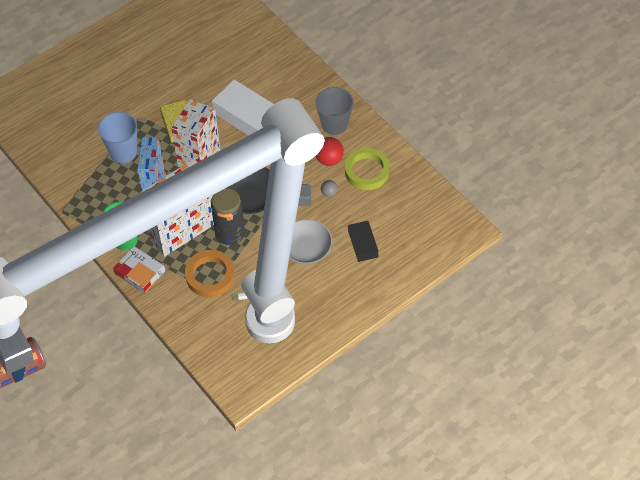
Compute the depth of the spot at pixel (10, 348) in camera coordinates.
That's 247 cm.
Does the jar at (228, 216) fall at a range of less than 700 cm from the camera? Reply YES or NO.
YES.
Compute the depth of the box at (195, 133) in camera coordinates.
Around 311 cm.
The spot at pixel (292, 254) and the spot at pixel (296, 390): which one is nearer to the camera?
Should be the spot at pixel (292, 254).
distance camera the spot at pixel (569, 221)
Close to 416 cm.
I wonder if the spot at pixel (76, 258) is further away from the camera than the spot at pixel (589, 325). Reply YES or NO.
NO.
Estimate the camera's range to the spot at pixel (68, 279).
It's about 408 cm away.
